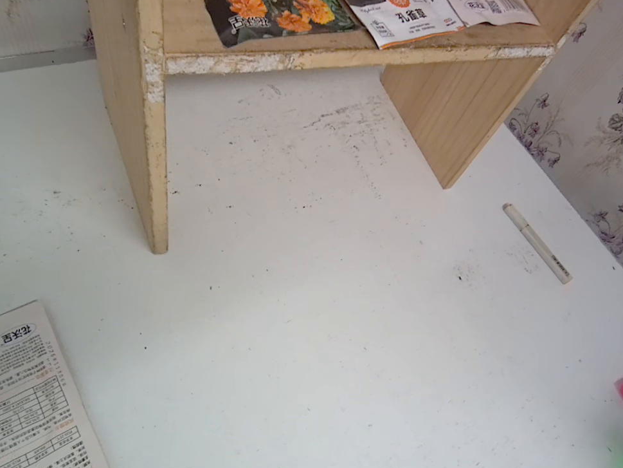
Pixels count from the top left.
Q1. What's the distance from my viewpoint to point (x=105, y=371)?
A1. 37.3 cm.

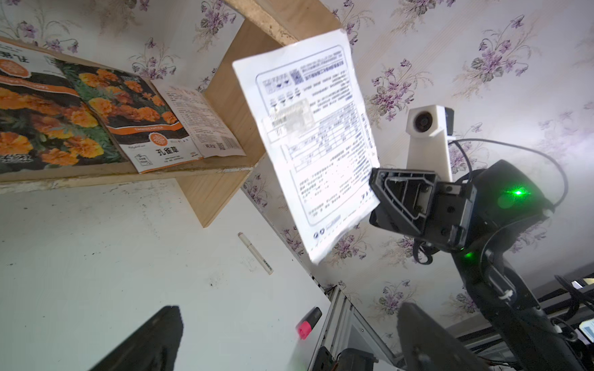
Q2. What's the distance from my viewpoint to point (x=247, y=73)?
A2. 12.9 cm.

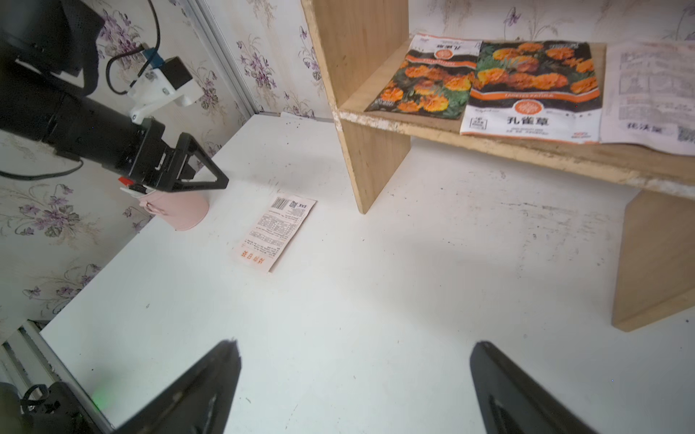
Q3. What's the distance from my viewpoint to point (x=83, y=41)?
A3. 21.1 cm.

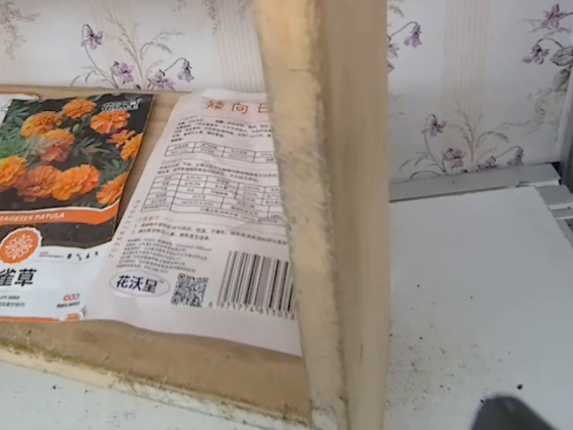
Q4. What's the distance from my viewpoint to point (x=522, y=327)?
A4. 52.9 cm.

